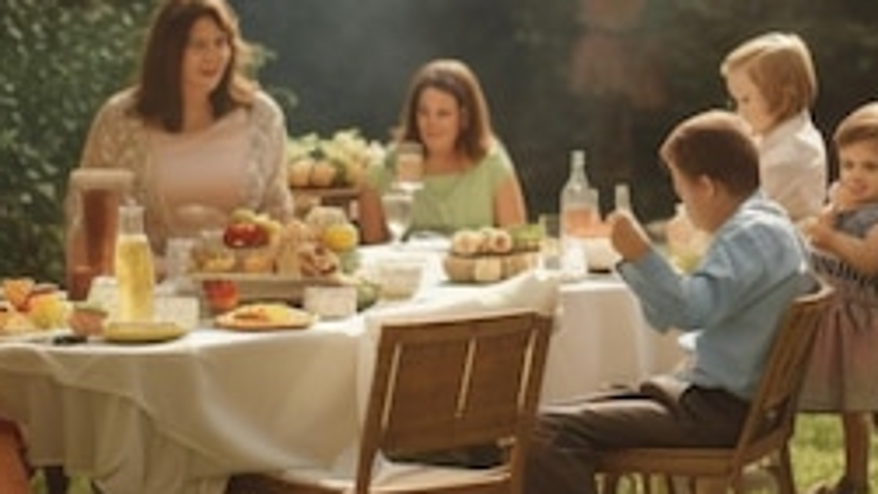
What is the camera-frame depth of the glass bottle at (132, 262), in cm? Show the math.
Edge pixels: (133, 201), (135, 323)
True size across the view ~ 31.5 cm
Size in pixels = sqrt((135 - 133)**2 + (323 - 201)**2) = 122 px
Focal length ~ 2650 px
Depth = focal length * true size / size in pixels = 2650 * 31.5 / 122 = 684.2 cm
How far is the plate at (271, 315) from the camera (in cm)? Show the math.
Edge pixels: (215, 319), (313, 315)
True size across the view ~ 25.6 cm
Size in pixels = sqrt((313 - 215)**2 + (319 - 315)**2) = 98 px
Depth = focal length * true size / size in pixels = 2650 * 25.6 / 98 = 692.2 cm
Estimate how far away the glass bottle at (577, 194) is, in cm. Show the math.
Edge pixels: (580, 149), (580, 238)
True size across the view ~ 27.3 cm
Size in pixels = 238 - 149 = 89 px
Depth = focal length * true size / size in pixels = 2650 * 27.3 / 89 = 812.9 cm
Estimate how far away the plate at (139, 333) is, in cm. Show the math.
Edge pixels: (101, 332), (188, 332)
True size across the view ~ 22.3 cm
Size in pixels = 188 - 101 = 87 px
Depth = focal length * true size / size in pixels = 2650 * 22.3 / 87 = 679.3 cm
